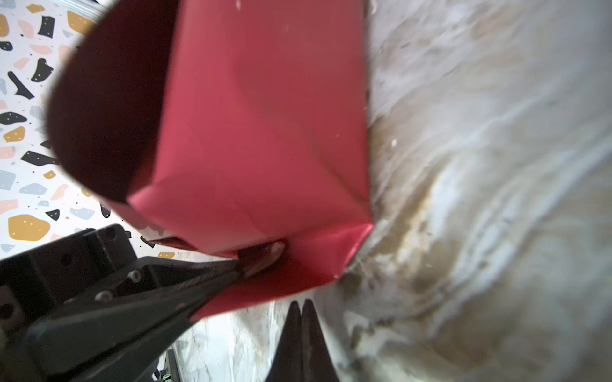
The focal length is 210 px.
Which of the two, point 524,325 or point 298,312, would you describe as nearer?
point 524,325

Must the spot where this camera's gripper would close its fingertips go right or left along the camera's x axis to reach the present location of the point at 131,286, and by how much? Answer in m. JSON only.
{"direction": "left", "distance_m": 0.094}

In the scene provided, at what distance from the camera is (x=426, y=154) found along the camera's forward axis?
75mm

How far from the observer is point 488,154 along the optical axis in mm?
60

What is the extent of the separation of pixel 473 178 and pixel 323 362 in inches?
2.62

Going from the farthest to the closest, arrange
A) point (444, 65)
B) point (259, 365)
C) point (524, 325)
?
point (259, 365), point (444, 65), point (524, 325)

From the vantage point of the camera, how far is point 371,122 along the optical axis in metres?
0.10

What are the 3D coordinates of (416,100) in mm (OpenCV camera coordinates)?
(43, -31, 81)

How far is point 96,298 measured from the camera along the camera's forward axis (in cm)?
10.1

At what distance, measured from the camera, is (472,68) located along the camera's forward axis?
0.220ft

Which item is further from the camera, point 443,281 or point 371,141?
point 371,141

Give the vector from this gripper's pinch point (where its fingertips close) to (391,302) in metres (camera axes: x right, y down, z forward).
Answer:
(0.033, -0.012, -0.018)

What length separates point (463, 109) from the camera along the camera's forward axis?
6.7 cm

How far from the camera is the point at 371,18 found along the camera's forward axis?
0.354ft

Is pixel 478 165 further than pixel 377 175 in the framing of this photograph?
No

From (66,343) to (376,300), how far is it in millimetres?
124

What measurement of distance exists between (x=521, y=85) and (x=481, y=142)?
0.02 m

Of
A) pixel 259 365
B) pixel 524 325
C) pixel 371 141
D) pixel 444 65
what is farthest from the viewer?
pixel 259 365

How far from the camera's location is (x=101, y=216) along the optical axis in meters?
0.55

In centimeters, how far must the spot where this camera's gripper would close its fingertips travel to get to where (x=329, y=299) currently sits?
1.6

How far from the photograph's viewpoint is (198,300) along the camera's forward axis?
10.5cm

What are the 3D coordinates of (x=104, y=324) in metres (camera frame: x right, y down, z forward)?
(-0.083, 0.054, 0.090)

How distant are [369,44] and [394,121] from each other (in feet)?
0.15

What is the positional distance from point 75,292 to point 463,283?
0.585ft

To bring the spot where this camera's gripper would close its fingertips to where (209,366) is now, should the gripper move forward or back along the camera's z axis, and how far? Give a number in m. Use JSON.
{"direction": "forward", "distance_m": 0.129}

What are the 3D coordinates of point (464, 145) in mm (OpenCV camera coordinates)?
(50, -12, 66)

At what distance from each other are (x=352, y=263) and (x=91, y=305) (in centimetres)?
11.7
